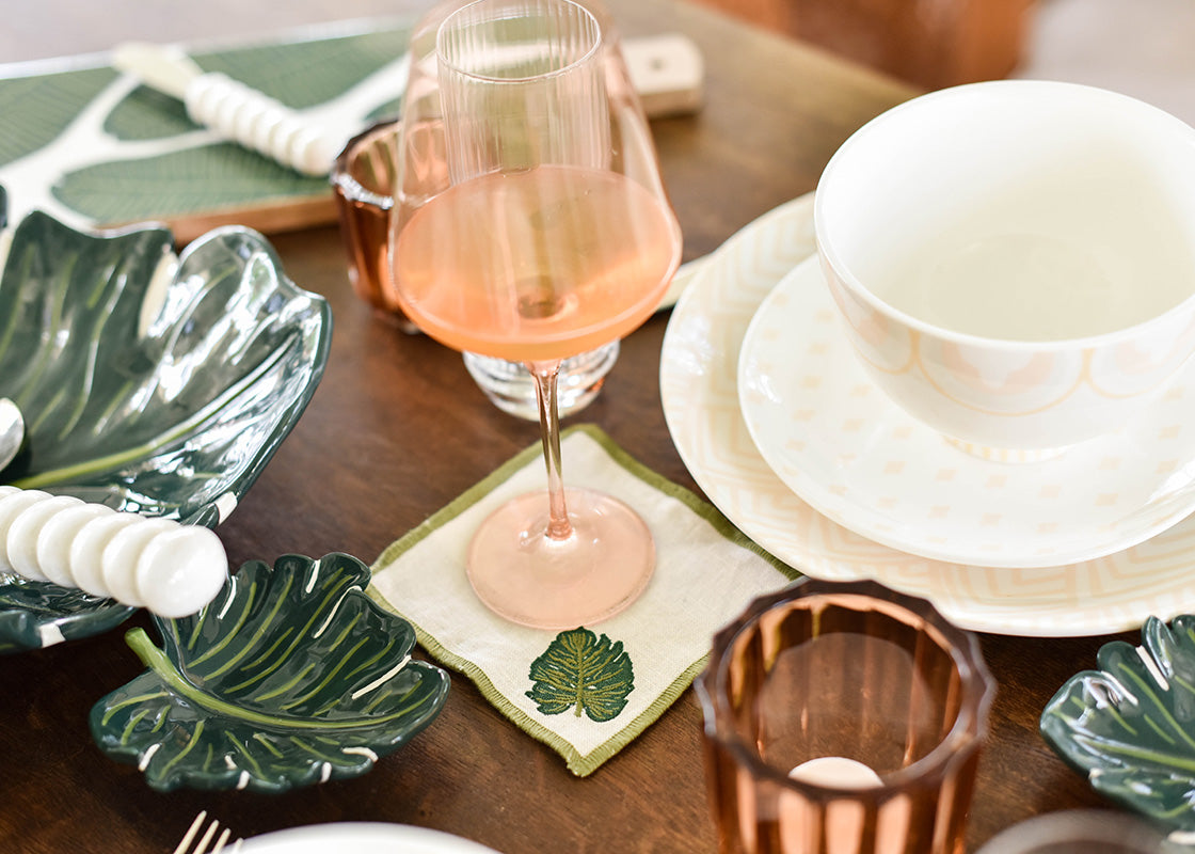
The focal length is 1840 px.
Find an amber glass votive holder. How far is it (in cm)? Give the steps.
Pixel: (844, 723)
Opposite edges: (705, 739), (989, 706)
Span in the image = sqrt((989 - 705)**2 + (739 - 706)**2) = 286 px
True span ~ 9.7 cm
Distance from the camera = focal length * true span / span in the image = 1840 * 9.7 / 286 = 62.4 cm
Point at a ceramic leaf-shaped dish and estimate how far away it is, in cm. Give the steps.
Pixel: (272, 683)
Opposite edges: (91, 728), (414, 645)
Span in the image = sqrt((414 - 91)**2 + (728 - 645)**2) = 333 px
True span ~ 12.5 cm
Distance from the camera = focal length * true span / span in the image = 1840 * 12.5 / 333 = 69.1 cm
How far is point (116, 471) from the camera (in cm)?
81.3
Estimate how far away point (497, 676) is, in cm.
72.3
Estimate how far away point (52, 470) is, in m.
0.82
